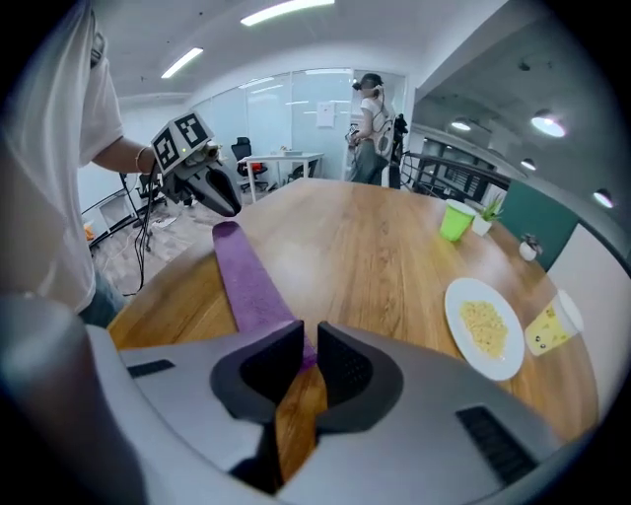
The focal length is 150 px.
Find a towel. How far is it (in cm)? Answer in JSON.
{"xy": [250, 282], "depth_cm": 16.4}
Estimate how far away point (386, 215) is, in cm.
35.2
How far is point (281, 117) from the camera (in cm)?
229.3
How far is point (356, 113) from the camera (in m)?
2.927
